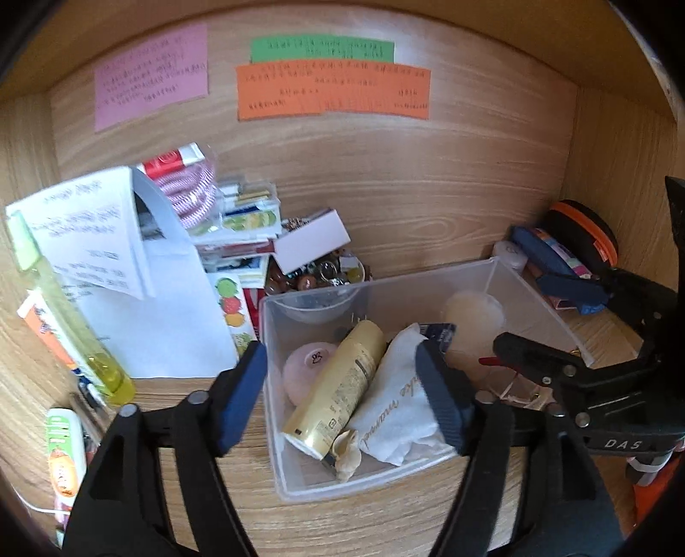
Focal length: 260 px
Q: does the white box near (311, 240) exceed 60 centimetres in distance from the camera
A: Nope.
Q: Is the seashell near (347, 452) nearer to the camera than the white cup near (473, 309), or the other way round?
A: The seashell.
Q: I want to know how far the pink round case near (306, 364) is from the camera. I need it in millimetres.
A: 207 millimetres.
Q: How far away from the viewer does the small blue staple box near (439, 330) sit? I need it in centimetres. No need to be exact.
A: 21 centimetres.
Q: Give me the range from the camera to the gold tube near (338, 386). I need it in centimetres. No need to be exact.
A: 15 centimetres.
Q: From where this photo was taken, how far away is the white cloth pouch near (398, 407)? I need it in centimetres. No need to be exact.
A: 14 centimetres.
